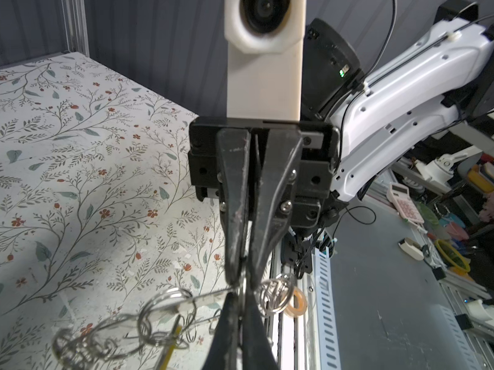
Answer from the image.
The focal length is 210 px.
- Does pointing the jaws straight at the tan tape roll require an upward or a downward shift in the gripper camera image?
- down
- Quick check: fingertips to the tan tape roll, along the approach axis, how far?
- 17.3 cm
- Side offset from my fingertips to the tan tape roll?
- right 10.7 cm
